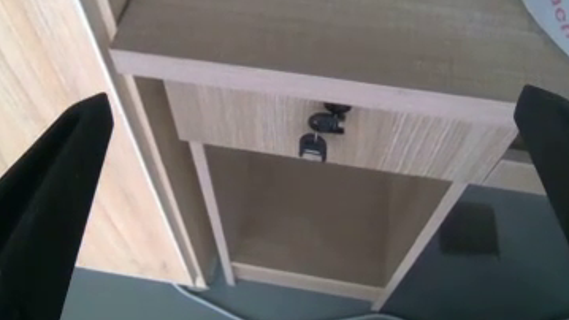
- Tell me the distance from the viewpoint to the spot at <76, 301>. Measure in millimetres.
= 1007
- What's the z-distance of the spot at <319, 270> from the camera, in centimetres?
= 92
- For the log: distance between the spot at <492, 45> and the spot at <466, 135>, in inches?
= 3
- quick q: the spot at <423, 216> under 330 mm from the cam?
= no
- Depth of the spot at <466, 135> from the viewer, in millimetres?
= 434
